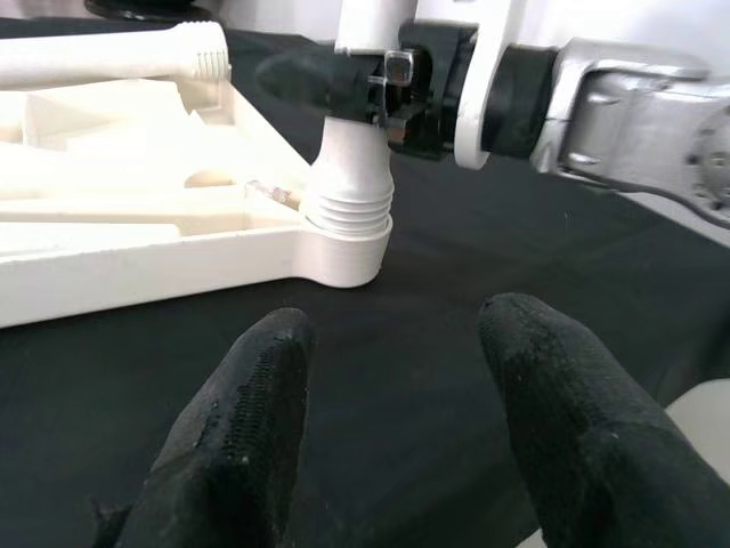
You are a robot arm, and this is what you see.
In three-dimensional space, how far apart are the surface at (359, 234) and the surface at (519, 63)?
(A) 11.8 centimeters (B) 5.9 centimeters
A
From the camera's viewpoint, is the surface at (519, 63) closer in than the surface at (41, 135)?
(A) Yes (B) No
A
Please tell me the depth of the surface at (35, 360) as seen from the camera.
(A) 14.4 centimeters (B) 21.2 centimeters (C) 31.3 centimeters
B
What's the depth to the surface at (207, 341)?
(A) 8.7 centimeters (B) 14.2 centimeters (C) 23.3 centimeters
C
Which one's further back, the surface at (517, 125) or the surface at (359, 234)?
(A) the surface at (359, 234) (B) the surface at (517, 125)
A
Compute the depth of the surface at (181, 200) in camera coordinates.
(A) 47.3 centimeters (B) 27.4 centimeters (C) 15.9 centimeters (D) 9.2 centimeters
B
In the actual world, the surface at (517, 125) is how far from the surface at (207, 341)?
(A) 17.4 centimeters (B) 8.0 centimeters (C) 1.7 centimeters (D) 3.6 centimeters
A
